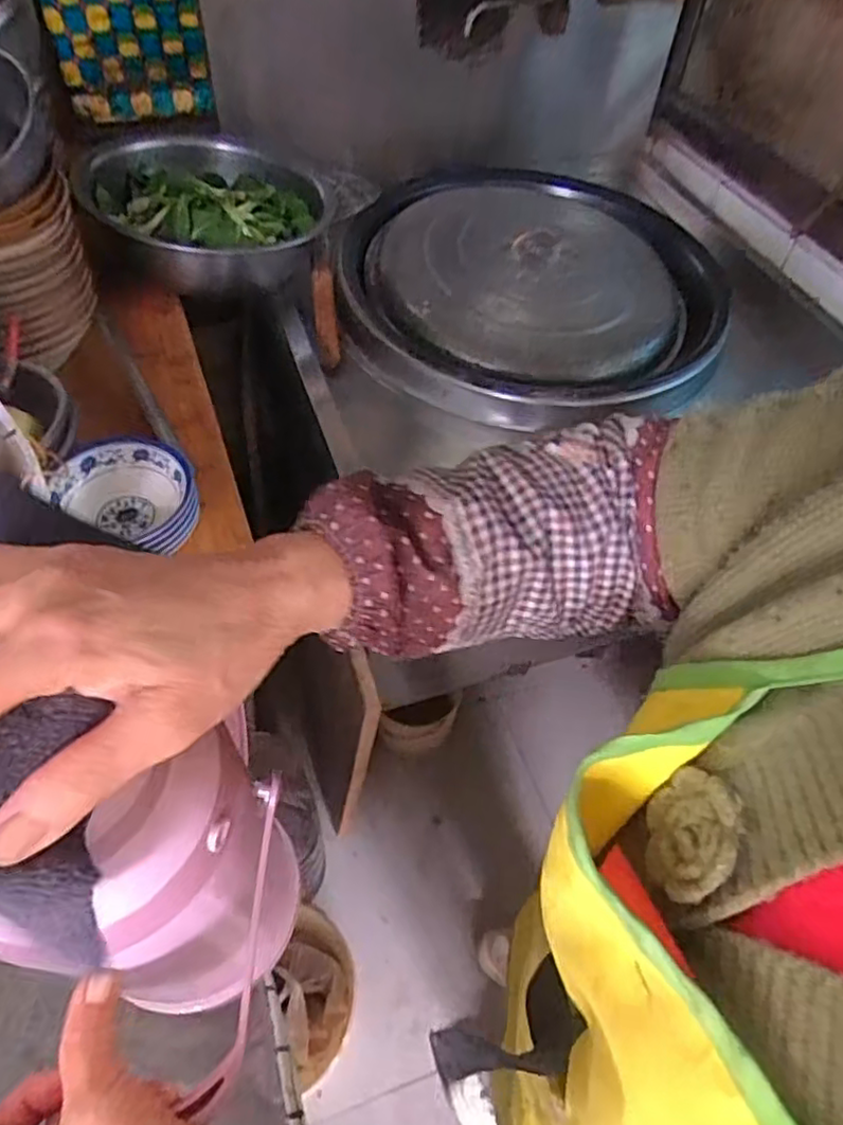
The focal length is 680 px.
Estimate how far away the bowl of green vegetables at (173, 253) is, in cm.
108.2
